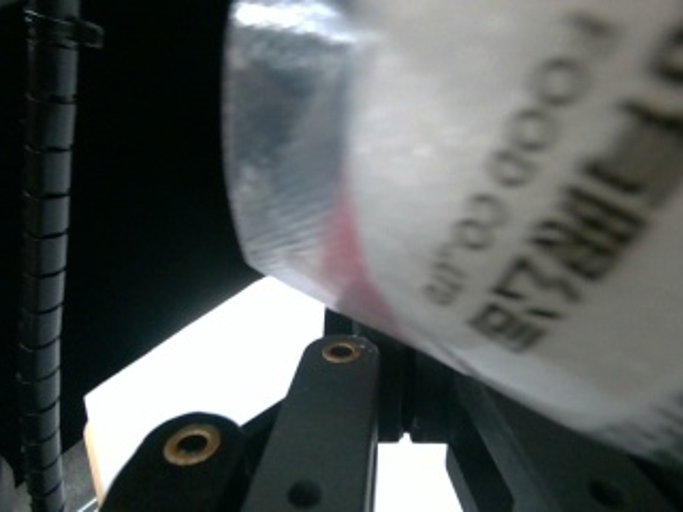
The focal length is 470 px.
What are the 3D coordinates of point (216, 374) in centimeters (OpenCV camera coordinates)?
(-10.0, 9.5, 37.5)

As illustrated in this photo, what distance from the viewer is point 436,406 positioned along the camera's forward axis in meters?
0.101

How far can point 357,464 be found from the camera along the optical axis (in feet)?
0.220

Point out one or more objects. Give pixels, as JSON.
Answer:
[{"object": "printed bag", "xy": [562, 193]}]

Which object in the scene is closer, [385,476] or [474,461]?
[474,461]

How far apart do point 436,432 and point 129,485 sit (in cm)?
6.3

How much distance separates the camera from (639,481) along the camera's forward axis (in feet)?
0.207

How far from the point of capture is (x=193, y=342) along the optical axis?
0.419m

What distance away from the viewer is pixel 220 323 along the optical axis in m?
0.427

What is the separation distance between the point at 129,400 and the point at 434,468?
0.264 metres

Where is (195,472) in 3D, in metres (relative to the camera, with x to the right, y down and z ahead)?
(-0.021, 0.031, 0.067)

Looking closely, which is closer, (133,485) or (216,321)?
(133,485)

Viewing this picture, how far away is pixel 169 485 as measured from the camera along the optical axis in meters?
0.065

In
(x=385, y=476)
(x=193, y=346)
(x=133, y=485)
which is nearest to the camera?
(x=133, y=485)

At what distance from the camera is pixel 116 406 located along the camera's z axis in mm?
387

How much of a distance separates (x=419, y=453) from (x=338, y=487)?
0.218 meters

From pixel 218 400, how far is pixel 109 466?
0.292 ft

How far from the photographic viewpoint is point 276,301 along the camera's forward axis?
0.422 meters
